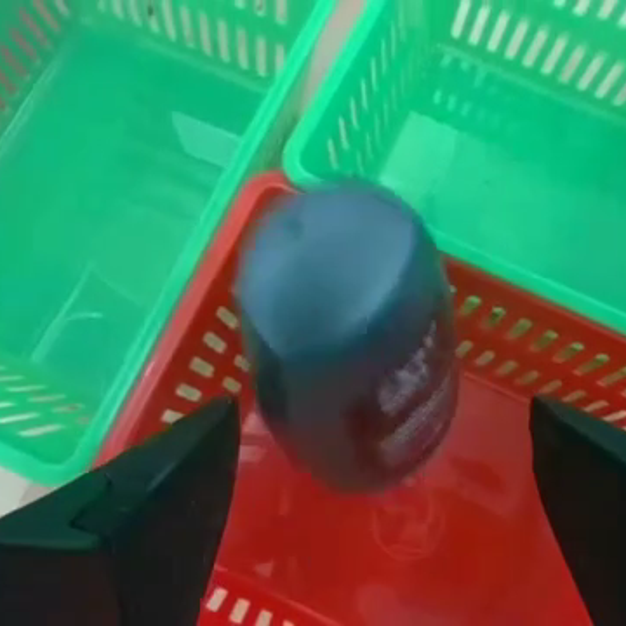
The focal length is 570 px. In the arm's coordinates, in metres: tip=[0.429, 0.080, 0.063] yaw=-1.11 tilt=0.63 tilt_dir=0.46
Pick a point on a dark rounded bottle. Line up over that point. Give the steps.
Dark rounded bottle: at (348, 331)
Where the gripper would land: (394, 416)
Error right in the picture ≈ -0.009 m
Error up in the picture ≈ 0.007 m
Picture right, in the arm's axes = (cos(yaw), sin(yaw)) = (cos(-1.11), sin(-1.11)) = (0.445, -0.896)
Picture up, in the arm's axes = (-sin(yaw), cos(yaw)) = (0.896, 0.445)
Move = error right * picture right + error up * picture up = -0.009 * (0.445, -0.896) + 0.007 * (0.896, 0.445) = (0.002, 0.011) m
Goal = tip + move = (0.429, 0.080) + (0.002, 0.011) = (0.431, 0.091) m
Length of the move = sqrt(0.002^2 + 0.011^2) = 0.011 m
Lined up before moving (within 0.02 m)? 0.011 < 0.02, so yes
